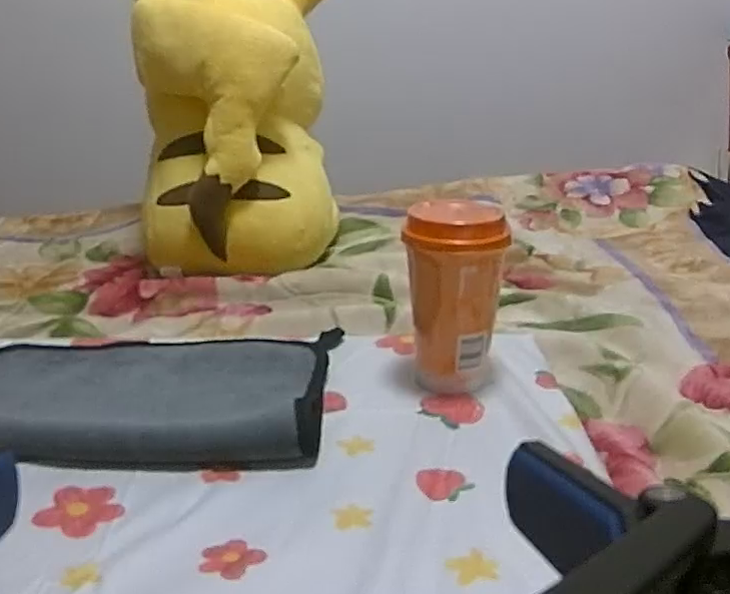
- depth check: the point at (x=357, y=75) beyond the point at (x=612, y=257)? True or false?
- true
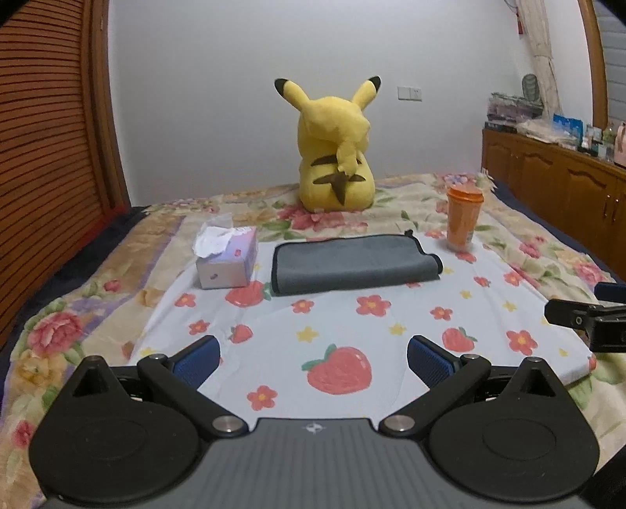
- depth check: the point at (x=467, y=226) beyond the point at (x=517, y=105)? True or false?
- false
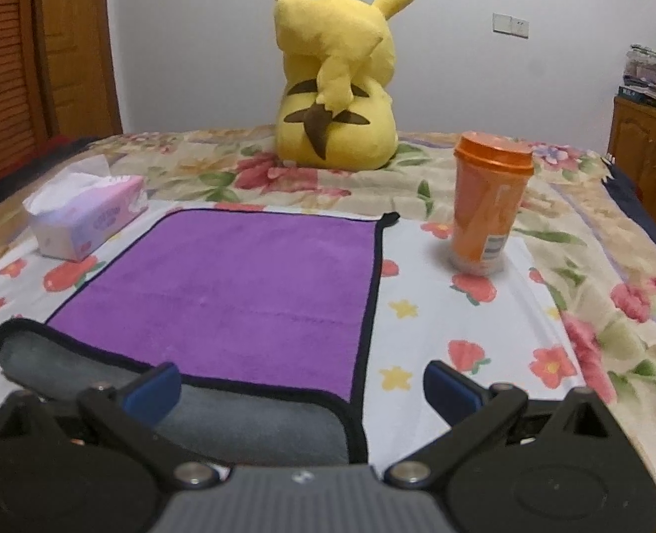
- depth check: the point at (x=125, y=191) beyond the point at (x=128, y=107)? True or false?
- false
